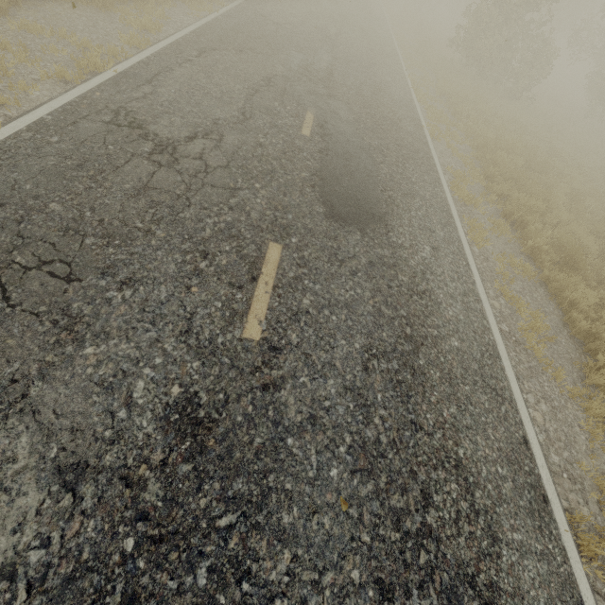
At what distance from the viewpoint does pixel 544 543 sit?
116 inches

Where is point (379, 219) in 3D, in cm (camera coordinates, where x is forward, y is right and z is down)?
(530, 135, -145)

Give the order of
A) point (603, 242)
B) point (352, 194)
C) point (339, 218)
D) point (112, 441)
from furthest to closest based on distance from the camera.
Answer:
point (603, 242), point (352, 194), point (339, 218), point (112, 441)

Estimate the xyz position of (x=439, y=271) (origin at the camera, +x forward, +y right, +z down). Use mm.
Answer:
(5043, 2277, -512)

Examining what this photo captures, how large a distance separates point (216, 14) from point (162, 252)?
10.5 m

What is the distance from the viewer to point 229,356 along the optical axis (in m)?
2.90

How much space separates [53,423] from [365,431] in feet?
8.35

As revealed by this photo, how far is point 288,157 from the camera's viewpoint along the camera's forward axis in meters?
5.48

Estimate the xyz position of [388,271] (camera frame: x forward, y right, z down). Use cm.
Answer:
(452, 128, -46)

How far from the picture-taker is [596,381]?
4.80m

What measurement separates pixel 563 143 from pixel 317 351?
67.5ft

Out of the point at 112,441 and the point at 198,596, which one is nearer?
the point at 198,596

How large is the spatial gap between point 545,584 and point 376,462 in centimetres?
185

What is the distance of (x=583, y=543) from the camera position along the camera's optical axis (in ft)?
10.3

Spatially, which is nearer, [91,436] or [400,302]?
[91,436]

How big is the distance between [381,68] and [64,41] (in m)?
10.8

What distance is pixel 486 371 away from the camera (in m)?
4.07

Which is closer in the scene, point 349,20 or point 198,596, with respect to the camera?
point 198,596

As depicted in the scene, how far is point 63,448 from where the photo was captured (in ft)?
6.97

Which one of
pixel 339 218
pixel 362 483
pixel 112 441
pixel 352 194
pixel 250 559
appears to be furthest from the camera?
pixel 352 194

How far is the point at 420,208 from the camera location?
615 centimetres

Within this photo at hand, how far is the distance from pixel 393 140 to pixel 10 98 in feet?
24.8

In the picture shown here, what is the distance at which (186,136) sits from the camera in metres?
4.88
